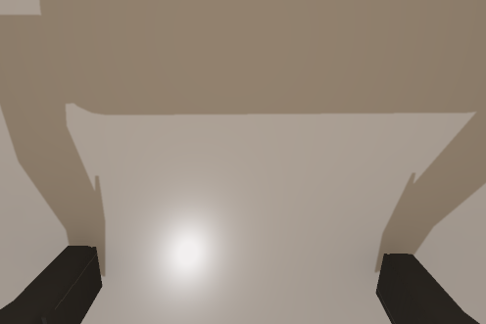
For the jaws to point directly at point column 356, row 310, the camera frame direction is down.
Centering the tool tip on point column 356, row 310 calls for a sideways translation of 4.4 centimetres to the right.
